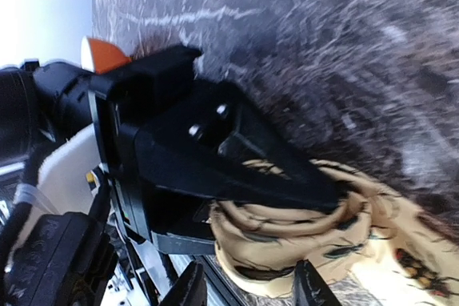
Input: So is the fabric near 379,238 left of the fingers, or right of them? Answer in JSON.
Output: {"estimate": "right"}
